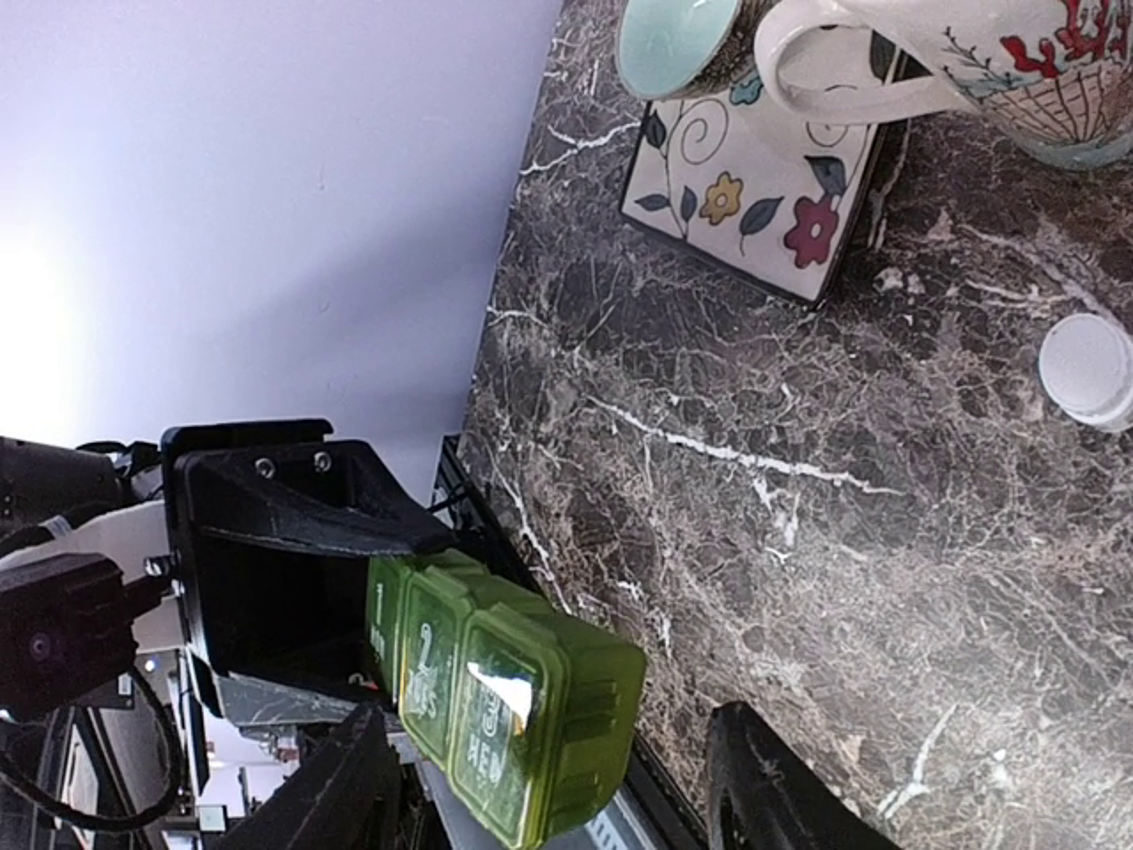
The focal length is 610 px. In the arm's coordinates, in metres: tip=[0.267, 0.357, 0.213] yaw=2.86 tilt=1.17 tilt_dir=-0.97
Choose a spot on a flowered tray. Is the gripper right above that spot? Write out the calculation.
Flowered tray: pixel (749, 185)
Spot straight below the gripper: (552, 734)
Offset right in the picture ≈ -0.111 m (measured parallel to the ground, though from here the point appears right of the landing spot)
Offset up in the picture ≈ 0.227 m
Picture right, in the arm's axes = (cos(yaw), sin(yaw)) = (cos(2.86), sin(2.86)) = (-0.961, 0.278)
Picture up, in the arm's axes = (-sin(yaw), cos(yaw)) = (-0.278, -0.961)
Move = offset right × picture right + offset up × picture up = -0.111 × (-0.961, 0.278) + 0.227 × (-0.278, -0.961) = (0.044, -0.249) m
Goal = tip + move = (0.267, 0.357) + (0.044, -0.249) = (0.311, 0.108) m
Distance to move = √(0.044² + (-0.249)²) = 0.253 m
Lined up (within 0.02 m)? 0.253 ≥ 0.02, so no
